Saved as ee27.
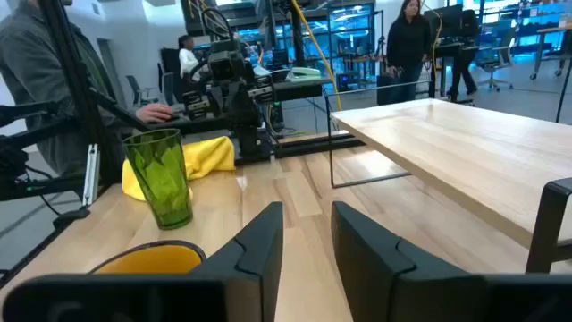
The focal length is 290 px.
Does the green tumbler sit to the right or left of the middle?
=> left
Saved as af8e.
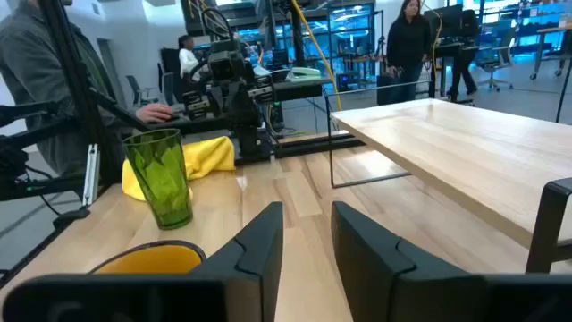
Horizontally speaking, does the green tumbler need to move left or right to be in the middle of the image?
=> right
